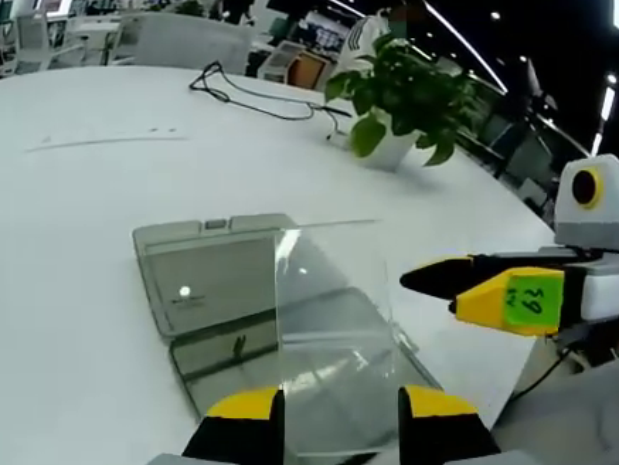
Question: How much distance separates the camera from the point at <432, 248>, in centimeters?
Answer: 46.8 cm

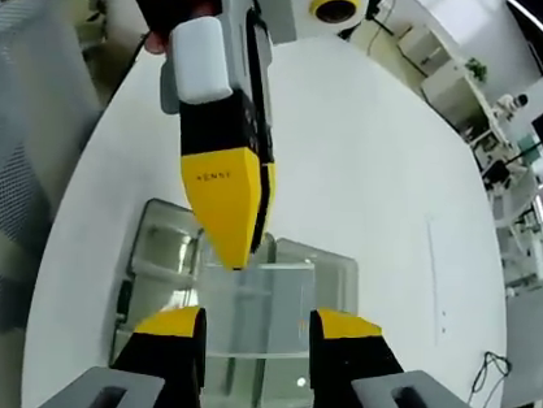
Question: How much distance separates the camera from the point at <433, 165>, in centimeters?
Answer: 62.2 cm

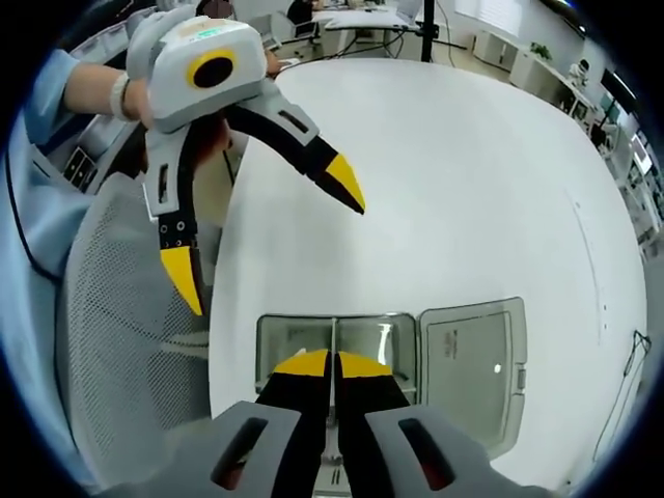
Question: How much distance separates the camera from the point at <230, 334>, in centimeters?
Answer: 19.7 cm

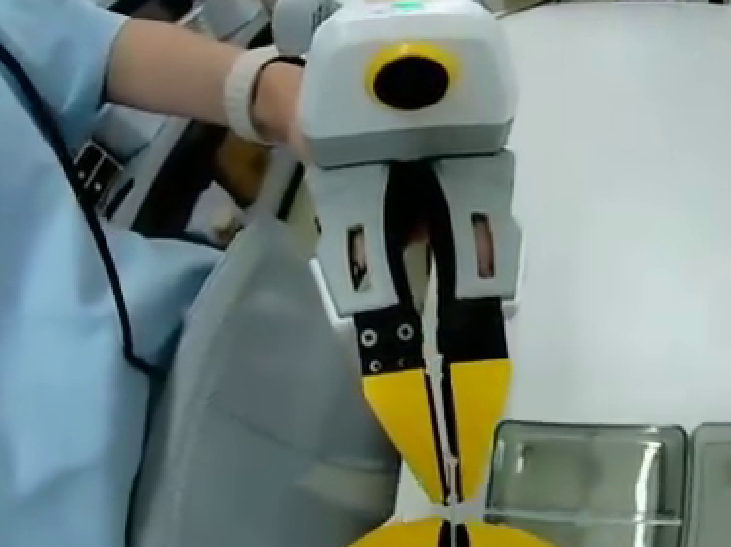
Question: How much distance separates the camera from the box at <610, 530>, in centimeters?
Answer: 18.9 cm

